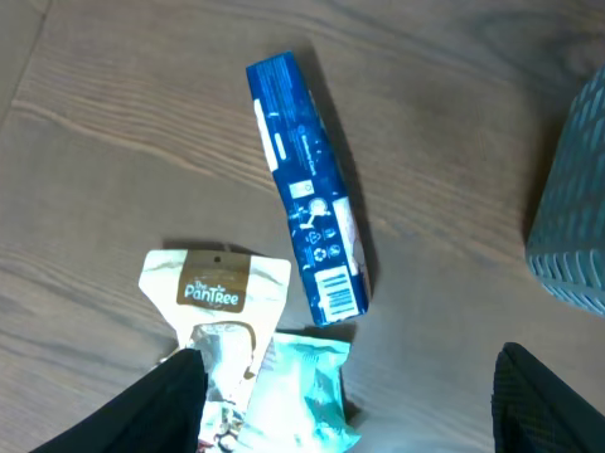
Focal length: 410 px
The actual length of the blue packet at pixel x=329, y=252 is close to 0.262 m.
The estimated width of the blue packet at pixel x=329, y=252 is 0.061 m.
The actual distance between the pale teal wipes packet at pixel x=295, y=422 and the beige PanTree pouch at pixel x=217, y=291 is close to 0.152 m.
